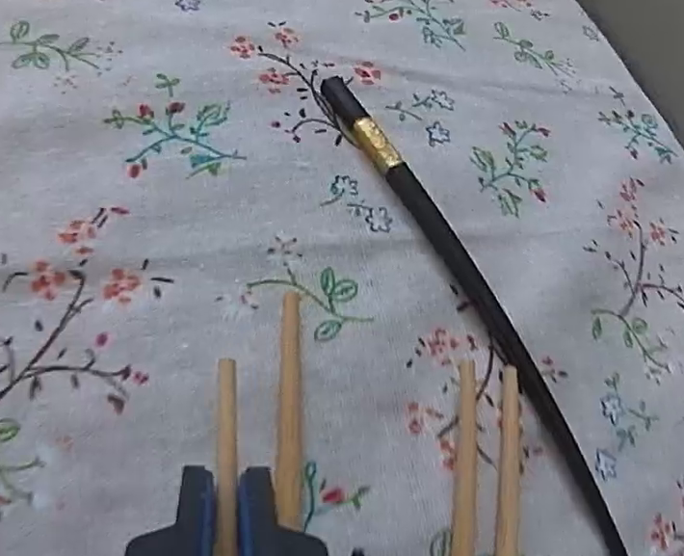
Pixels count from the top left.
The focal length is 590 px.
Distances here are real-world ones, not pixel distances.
Measured point to point, pixel (210, 129) and pixel (352, 53) are 6.8 centimetres apart.
The photo places pixel (352, 53) at a depth of 21.2 centimetres.
The z-distance from the camera to pixel (210, 129) is 17.9 centimetres.
Between pixel (68, 294) and pixel (405, 324), the object deeper in the scene is pixel (405, 324).
